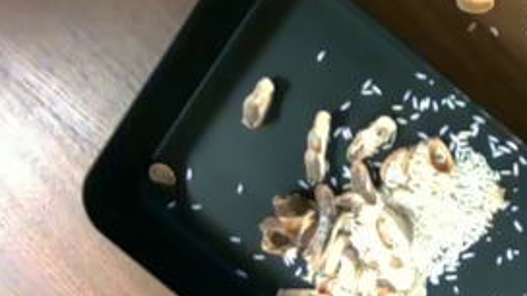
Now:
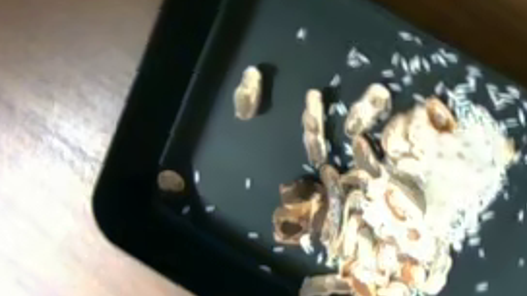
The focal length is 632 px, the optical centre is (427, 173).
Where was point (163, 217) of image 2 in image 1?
[148, 208]
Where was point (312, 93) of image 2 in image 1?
[322, 114]
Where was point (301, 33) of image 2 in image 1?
[321, 55]
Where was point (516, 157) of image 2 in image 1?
[504, 206]
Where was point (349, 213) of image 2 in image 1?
[338, 233]
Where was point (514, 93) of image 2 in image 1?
[512, 147]
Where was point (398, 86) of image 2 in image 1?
[405, 121]
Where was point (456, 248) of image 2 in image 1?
[432, 281]
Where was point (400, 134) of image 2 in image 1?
[399, 166]
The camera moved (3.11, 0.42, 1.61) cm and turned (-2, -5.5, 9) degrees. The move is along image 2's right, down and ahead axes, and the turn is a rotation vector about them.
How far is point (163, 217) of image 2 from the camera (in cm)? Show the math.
Match in image 1: (148, 208)
Lens distortion: small
With the camera's turn undone = (148, 208) rotated by (2, 5.5, -9) degrees = (225, 222)
Shift in x = 225 - 163 = 62 px
Pixels from centre = 225 - 427 = -202 px
Depth = (focal length * move right - pixels from centre * move ahead) / shift = (632 * 3.11 - (-202) * 1.61) / 62 = (1965.52 - (-325.22)) / 62 = 2290.74 / 62 = 36.9 cm
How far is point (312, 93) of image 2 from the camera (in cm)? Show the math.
Match in image 1: (322, 114)
Lens distortion: small
With the camera's turn undone = (322, 114) rotated by (2, 5.5, -9) degrees = (374, 105)
Shift in x = 374 - 312 = 62 px
Pixels from centre = 374 - 427 = -53 px
Depth = (focal length * move right - pixels from centre * move ahead) / shift = (632 * 3.11 - (-53) * 1.61) / 62 = (1965.52 - (-85.33)) / 62 = 2050.85 / 62 = 33.1 cm
